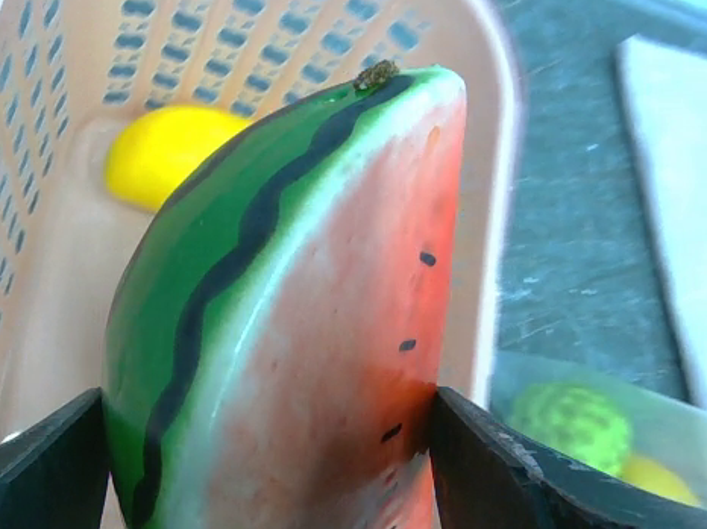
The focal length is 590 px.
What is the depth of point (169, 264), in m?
0.097
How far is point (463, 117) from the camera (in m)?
0.106
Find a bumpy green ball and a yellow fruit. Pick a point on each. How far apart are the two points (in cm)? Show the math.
Bumpy green ball: pixel (568, 417), depth ≈ 37.3 cm
Yellow fruit: pixel (167, 143), depth ≈ 30.2 cm
Difference in the image plane ≈ 28.4 cm
Depth difference = 37.3 - 30.2 = 7.1 cm
Total distance = √(difference in the image plane² + depth difference²) = √(28.4² + 7.1²) = 29.3 cm
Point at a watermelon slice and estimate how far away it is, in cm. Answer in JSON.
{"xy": [278, 317], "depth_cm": 8.9}
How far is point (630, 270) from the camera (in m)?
0.500
